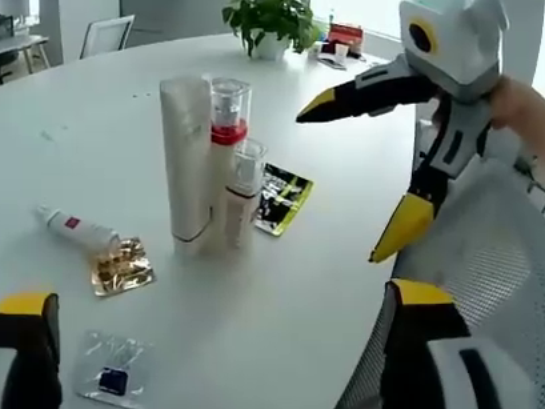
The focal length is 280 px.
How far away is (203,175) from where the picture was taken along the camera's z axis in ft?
0.749

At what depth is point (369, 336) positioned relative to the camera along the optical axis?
0.245 metres

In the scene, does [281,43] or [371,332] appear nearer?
[371,332]

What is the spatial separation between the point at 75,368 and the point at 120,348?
0.047 metres

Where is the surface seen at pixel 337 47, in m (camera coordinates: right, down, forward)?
(0.364, -0.767, 1.237)

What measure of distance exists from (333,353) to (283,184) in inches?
9.45

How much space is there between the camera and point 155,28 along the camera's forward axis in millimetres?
2651

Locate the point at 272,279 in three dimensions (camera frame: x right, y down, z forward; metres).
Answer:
(0.002, 0.076, 0.282)

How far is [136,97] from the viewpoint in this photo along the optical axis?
571mm

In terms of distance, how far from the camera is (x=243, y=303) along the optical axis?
25.5cm

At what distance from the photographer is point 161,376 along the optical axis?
0.606ft

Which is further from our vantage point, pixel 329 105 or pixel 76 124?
pixel 76 124

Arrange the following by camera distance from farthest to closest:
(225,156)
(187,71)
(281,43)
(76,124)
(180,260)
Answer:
(281,43) > (187,71) > (76,124) > (180,260) > (225,156)

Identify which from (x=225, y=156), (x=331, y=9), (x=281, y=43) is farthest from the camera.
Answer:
(x=331, y=9)

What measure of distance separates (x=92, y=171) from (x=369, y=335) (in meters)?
0.414

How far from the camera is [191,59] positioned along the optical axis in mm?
904

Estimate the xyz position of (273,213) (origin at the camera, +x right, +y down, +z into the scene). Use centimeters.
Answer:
(0.2, 1.2, 35.1)

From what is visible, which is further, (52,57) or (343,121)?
(52,57)

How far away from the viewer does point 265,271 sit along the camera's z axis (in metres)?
0.288

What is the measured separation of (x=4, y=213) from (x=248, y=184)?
1.080ft

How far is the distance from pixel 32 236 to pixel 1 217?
7.2 centimetres

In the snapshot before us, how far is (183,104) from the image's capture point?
172 mm

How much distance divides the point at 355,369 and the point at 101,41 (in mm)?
1433
